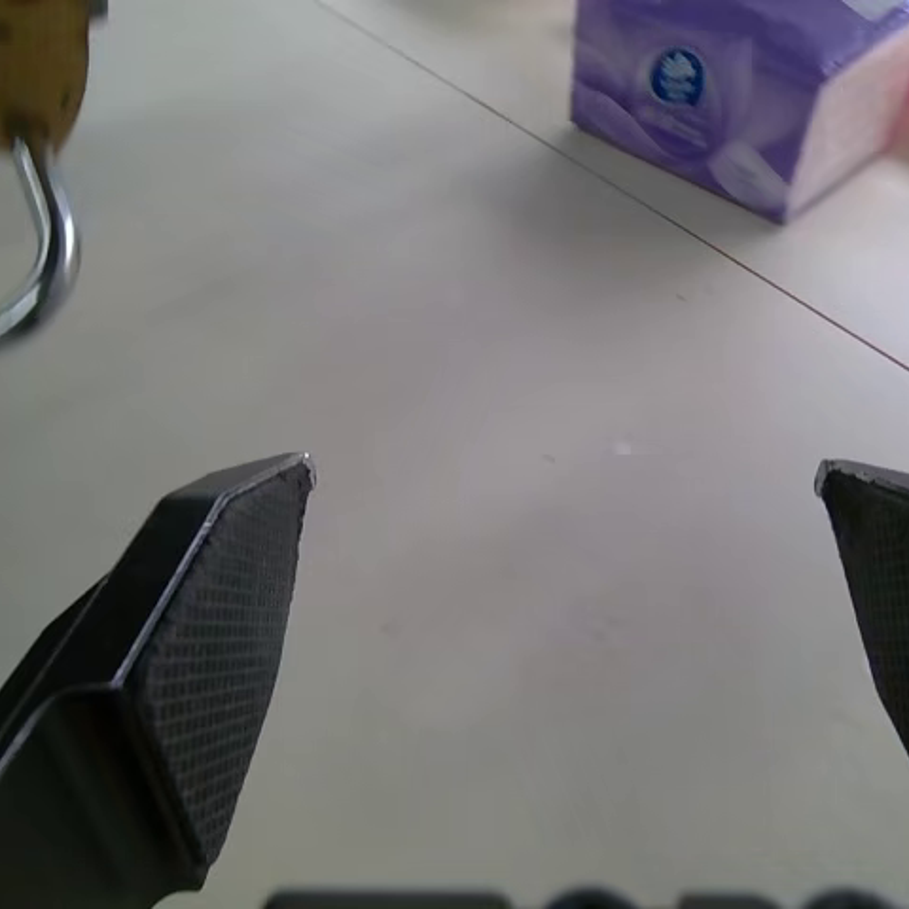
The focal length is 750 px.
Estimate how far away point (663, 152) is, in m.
0.329
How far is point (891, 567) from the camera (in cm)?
8.4
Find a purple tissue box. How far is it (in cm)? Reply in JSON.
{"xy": [750, 86], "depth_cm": 27.1}
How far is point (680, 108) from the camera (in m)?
0.302
